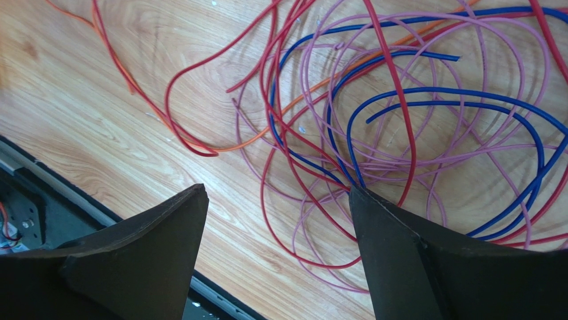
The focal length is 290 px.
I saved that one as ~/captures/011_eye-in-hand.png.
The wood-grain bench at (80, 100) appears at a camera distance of 0.228 m.
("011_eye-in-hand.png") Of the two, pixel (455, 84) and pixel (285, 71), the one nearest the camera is pixel (455, 84).
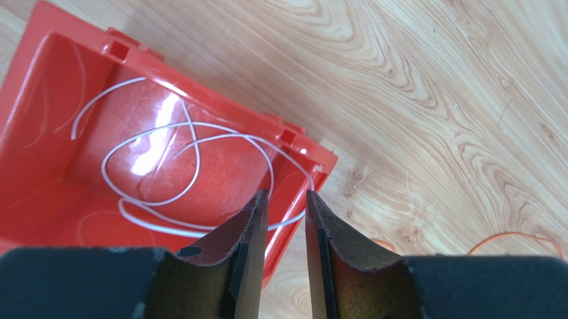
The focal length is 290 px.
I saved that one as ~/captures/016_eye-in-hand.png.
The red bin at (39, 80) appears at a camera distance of 0.130 m.
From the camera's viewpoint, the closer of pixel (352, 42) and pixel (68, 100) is pixel (68, 100).
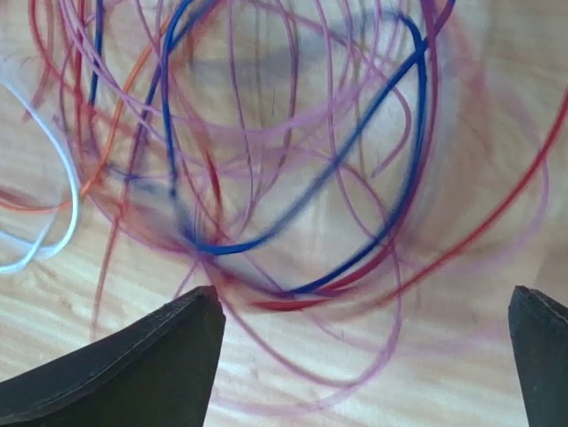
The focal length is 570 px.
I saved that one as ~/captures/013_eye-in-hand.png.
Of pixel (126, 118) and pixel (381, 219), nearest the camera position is pixel (381, 219).
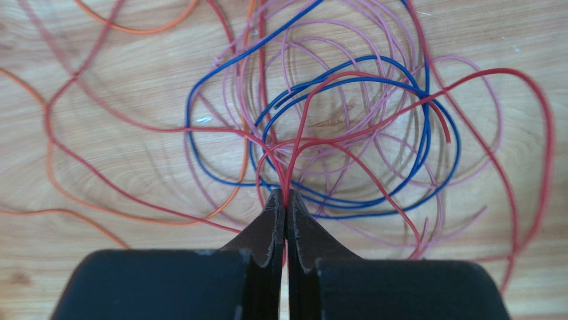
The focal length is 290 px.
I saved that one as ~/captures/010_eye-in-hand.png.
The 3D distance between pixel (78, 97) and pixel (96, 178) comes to 0.050 m.
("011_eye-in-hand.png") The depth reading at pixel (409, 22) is 0.120 m.
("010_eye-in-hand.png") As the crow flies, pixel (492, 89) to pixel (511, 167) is 0.042 m.
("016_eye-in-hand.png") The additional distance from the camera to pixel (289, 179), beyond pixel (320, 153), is 0.045 m.
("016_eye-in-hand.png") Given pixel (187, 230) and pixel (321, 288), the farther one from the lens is pixel (187, 230).
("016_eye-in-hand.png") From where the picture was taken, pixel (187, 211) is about 0.231 m away.
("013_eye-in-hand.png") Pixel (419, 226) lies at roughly 0.164 m from the camera.
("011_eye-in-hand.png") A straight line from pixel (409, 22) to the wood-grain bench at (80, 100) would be 0.241 m long.
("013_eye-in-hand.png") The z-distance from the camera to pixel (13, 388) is 0.088 m.
